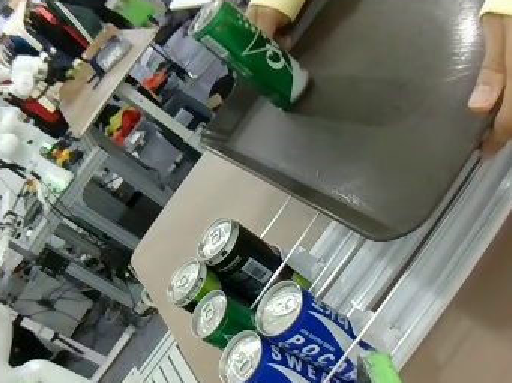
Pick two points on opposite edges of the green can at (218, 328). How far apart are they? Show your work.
Actual span ≈ 4.7 cm
Edges: (210, 343), (235, 301)
Span in pixels = √((235 - 210)² + (343 - 301)²) = 49 px
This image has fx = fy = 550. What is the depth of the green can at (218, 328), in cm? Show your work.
Distance = focal length · actual span / span in pixels = 550 · 4.7 / 49 = 52.8 cm
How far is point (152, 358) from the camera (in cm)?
112.1
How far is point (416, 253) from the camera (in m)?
0.554
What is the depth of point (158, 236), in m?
1.066
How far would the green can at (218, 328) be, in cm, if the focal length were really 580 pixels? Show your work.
Distance = focal length · actual span / span in pixels = 580 · 4.7 / 49 = 55.6 cm
